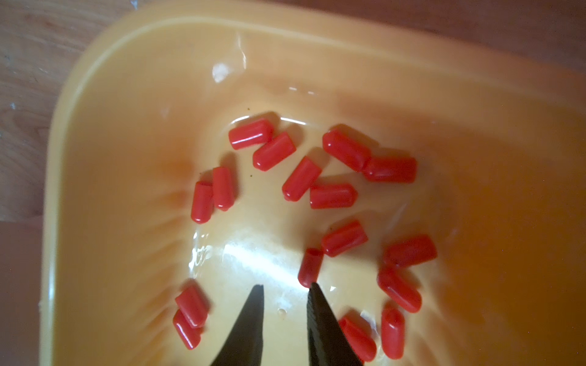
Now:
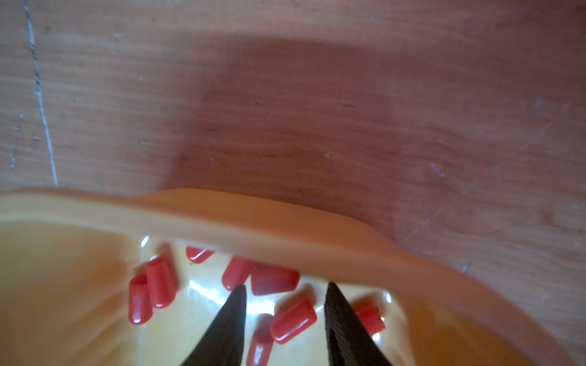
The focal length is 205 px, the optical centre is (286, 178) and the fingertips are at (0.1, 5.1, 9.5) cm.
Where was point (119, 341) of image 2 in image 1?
[176, 238]
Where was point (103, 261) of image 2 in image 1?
[178, 153]
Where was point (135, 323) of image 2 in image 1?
[196, 221]
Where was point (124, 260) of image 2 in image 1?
[193, 160]
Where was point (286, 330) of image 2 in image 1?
[334, 246]
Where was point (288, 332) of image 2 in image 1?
[336, 248]
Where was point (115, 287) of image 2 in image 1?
[183, 185]
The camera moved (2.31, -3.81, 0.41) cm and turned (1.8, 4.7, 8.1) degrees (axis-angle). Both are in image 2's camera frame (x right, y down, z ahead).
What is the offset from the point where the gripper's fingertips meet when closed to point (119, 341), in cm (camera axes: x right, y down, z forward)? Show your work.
Same point in image 1: (176, 238)
Lens distortion: small
Corrected for the turn = (176, 238) rotated by (-1.8, -4.7, -8.1) degrees = (163, 265)
Disparity in y = 265 - 341 = -76 px
Pixels from centre = 265 - 178 = 87 px
Depth = (focal length * move down - pixels from centre * move ahead) / disparity = (205 * (-3.81) - 87 * 0.41) / (-76) = (-781.05 - 35.67) / (-76) = -816.72 / (-76) = 10.7 cm
Right of the camera ~ -8.7 cm
Down from the camera ~ 7.9 cm
Offset = (right, down, depth) - fingertips = (-8.7, 7.9, 10.7) - (0.1, 5.1, 9.5) = (-8.8, 2.8, 1.2) cm
Would closing now pinch that exact spot? no
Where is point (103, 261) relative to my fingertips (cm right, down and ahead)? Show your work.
Same point in image 1: (178, 153)
Lens distortion: small
Corrected for the turn = (178, 153) rotated by (-1.8, -4.7, -8.1) degrees = (154, 176)
Disparity in y = 176 - 261 = -85 px
Pixels from centre = 176 - 178 = -2 px
Depth = (focal length * move down - pixels from centre * move ahead) / disparity = (205 * (-3.81) - (-2) * 0.41) / (-85) = (-781.05 - (-0.82)) / (-85) = -780.23 / (-85) = 9.2 cm
Right of the camera ~ -8.2 cm
Down from the camera ~ 3.5 cm
Offset = (right, down, depth) - fingertips = (-8.2, 3.5, 9.2) - (0.1, 5.1, 9.5) = (-8.3, -1.6, -0.3) cm
Would closing now pinch that exact spot? no
